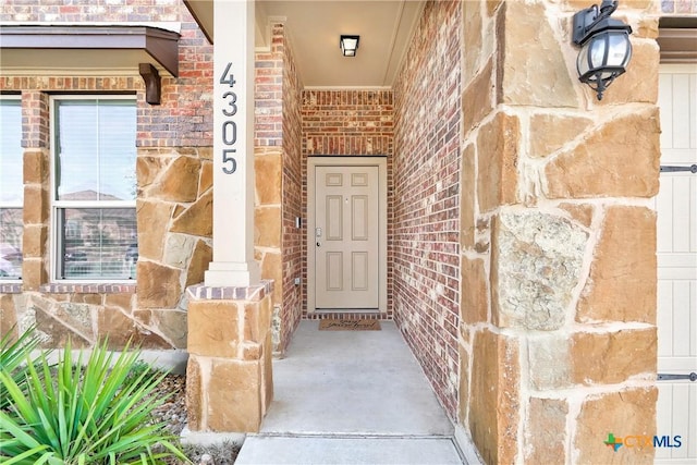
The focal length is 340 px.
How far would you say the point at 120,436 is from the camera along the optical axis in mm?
1534

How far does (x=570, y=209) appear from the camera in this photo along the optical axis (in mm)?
1298

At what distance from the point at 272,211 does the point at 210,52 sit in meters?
1.54

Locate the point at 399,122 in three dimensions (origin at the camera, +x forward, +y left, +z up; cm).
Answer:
(379, -57, 124)

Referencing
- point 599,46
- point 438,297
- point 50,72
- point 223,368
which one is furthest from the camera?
point 50,72

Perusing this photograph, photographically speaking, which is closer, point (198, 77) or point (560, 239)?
point (560, 239)

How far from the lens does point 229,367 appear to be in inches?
71.5

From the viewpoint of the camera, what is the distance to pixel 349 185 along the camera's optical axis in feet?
14.0

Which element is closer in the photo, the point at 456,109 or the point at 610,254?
the point at 610,254

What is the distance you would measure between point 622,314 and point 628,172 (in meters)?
0.55

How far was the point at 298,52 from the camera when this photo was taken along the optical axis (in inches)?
133

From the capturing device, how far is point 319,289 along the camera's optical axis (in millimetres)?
4230

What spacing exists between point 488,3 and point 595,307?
1333mm

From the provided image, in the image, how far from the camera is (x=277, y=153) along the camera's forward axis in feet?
9.56

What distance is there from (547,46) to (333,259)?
3.29 meters

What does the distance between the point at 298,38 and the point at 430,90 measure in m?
1.49

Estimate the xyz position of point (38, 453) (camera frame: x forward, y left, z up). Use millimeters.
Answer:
(1325, 1222, -872)

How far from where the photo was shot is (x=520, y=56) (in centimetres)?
130

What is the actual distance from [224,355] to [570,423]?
1.61 m

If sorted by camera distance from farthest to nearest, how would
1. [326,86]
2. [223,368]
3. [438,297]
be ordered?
[326,86] > [438,297] > [223,368]

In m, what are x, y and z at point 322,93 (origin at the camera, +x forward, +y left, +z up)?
(4.14, 0.32, 1.72)

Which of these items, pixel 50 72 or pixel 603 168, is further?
pixel 50 72

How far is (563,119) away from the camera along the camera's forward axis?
130 centimetres
